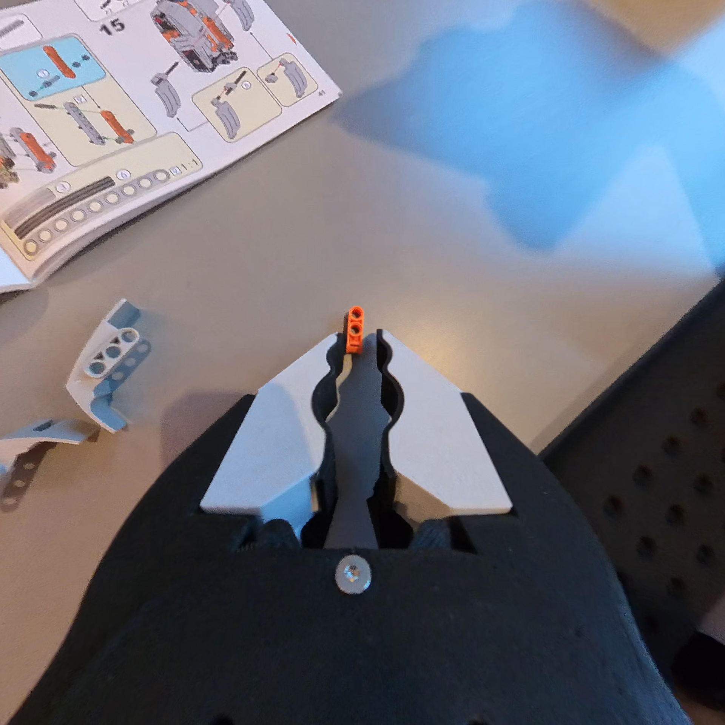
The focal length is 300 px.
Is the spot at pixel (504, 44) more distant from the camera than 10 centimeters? Yes
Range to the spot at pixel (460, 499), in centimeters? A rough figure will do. Around 7 centimeters.
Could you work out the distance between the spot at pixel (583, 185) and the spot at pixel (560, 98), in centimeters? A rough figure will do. Looks like 6 centimeters.
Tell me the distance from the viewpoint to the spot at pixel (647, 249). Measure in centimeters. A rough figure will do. The depth is 18 centimeters.
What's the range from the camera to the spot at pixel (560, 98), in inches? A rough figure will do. Roughly 7 inches from the viewpoint.
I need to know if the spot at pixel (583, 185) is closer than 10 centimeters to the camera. No
